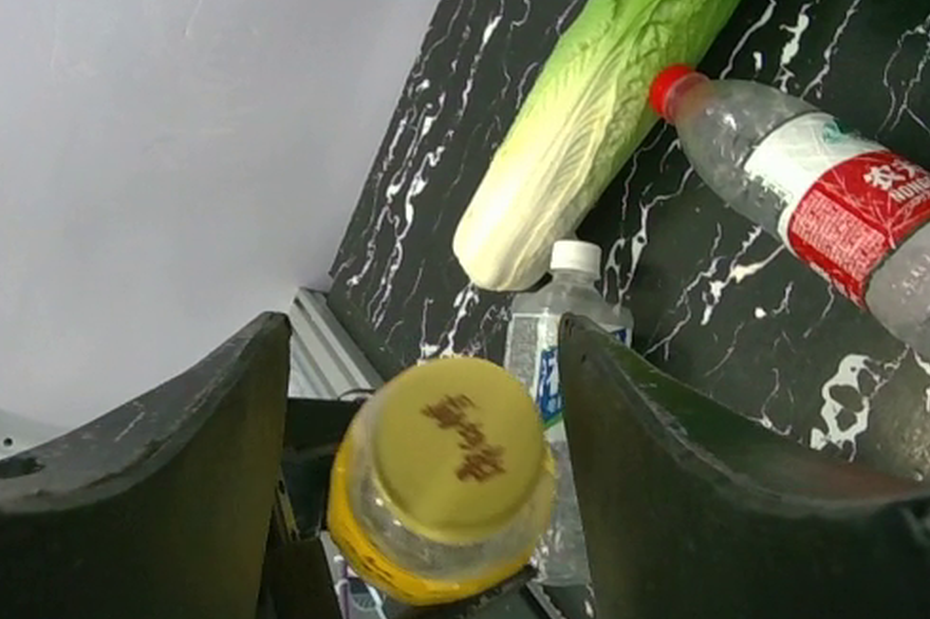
(1) Does the left side of the frame lie nearer to the cabbage than the right side does?
Solution: no
(2) If arms enter from the left and right edges of the photo and the nearer arm always does the grasp, should the left arm take the red cap located at column 672, row 86?
Solution: no
